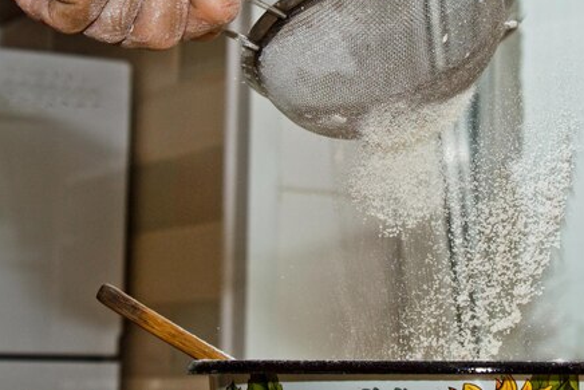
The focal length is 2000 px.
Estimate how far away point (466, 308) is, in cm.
126.5
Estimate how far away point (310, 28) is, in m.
1.193
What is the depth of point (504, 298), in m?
1.256
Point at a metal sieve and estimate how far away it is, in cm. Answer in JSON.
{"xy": [367, 36], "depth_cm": 123.1}
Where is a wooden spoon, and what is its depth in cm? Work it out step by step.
Pixel: (157, 325)
Endpoints: (98, 290), (228, 359)
Apparent size = sqrt((228 - 98)^2 + (359 - 290)^2) = 147 px
True size: about 7.8 cm
Depth = focal length * true size / apparent size = 2000 * 7.8 / 147 = 106.1 cm
